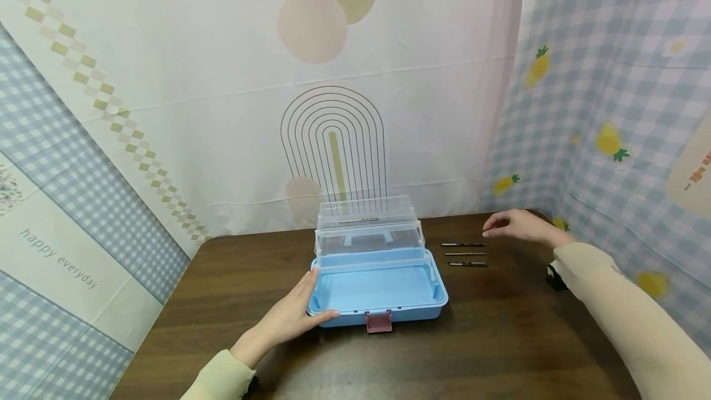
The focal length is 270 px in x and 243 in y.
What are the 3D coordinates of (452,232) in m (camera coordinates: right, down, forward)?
(0.276, 0.099, 0.737)

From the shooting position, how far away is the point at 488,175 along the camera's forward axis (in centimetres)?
70.1

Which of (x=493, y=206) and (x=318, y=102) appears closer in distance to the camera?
(x=318, y=102)

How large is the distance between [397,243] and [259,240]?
1.314 ft

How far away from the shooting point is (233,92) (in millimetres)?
551

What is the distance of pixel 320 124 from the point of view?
61.5 centimetres

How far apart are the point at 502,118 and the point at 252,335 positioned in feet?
2.209

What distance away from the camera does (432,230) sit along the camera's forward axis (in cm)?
76.2

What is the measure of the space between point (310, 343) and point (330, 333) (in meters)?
0.042

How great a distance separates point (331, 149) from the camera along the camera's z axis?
0.651 metres

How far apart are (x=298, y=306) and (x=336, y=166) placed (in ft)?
1.220

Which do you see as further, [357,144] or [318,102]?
[357,144]

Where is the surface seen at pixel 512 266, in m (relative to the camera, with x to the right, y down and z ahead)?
(0.367, 0.168, 0.612)

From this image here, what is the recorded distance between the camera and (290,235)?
795 mm

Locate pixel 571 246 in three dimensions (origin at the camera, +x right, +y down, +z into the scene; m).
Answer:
(0.347, 0.080, 0.422)

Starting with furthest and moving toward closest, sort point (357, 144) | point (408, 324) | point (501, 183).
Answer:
point (501, 183), point (357, 144), point (408, 324)

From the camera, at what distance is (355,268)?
627mm

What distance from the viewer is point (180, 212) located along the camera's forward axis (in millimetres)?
709

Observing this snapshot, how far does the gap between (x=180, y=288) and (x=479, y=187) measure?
0.821 m

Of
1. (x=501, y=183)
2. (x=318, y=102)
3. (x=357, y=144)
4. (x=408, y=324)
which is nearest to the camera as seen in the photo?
(x=408, y=324)

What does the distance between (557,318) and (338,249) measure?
0.490 meters

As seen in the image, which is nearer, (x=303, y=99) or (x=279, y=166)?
(x=303, y=99)

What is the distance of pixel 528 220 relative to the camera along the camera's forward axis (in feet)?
1.676
